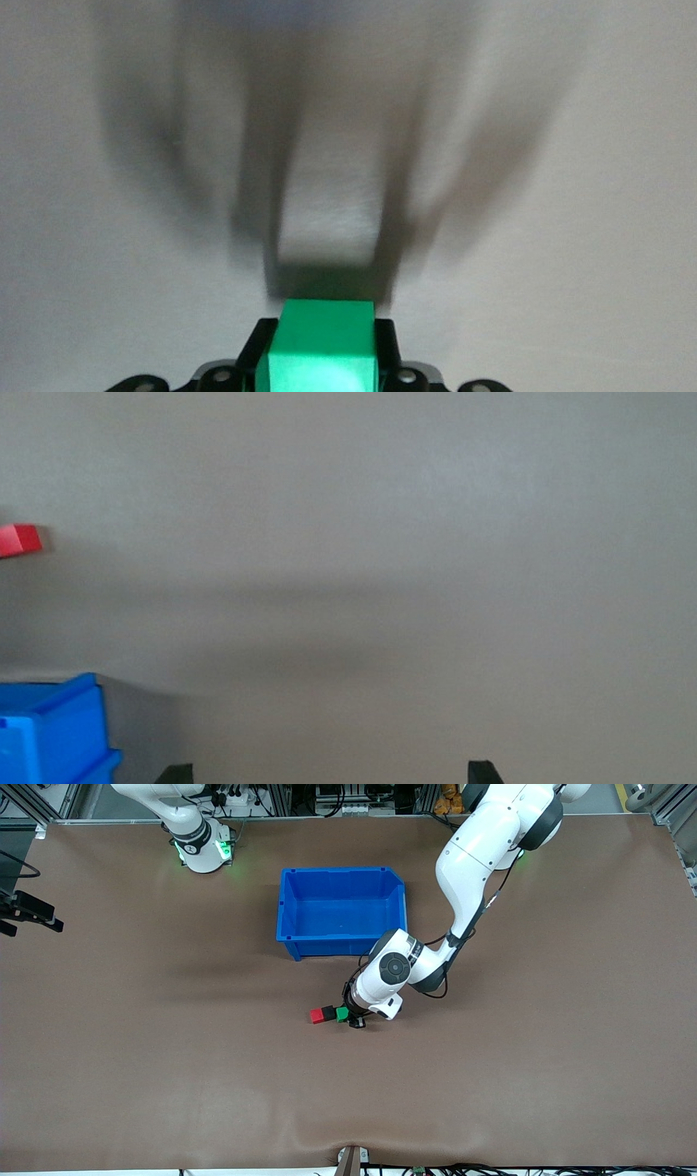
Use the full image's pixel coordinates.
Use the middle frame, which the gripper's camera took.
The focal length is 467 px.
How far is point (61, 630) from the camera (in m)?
0.646
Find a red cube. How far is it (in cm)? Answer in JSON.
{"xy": [22, 539], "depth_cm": 58.5}
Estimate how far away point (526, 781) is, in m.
0.621
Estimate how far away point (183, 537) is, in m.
0.607
